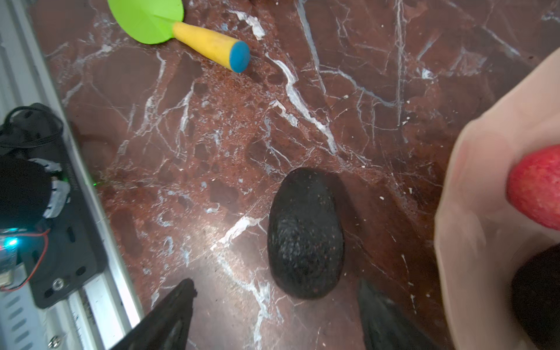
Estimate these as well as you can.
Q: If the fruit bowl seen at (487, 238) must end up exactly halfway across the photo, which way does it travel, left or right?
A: left
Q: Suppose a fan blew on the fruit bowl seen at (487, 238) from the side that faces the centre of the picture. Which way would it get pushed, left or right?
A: right
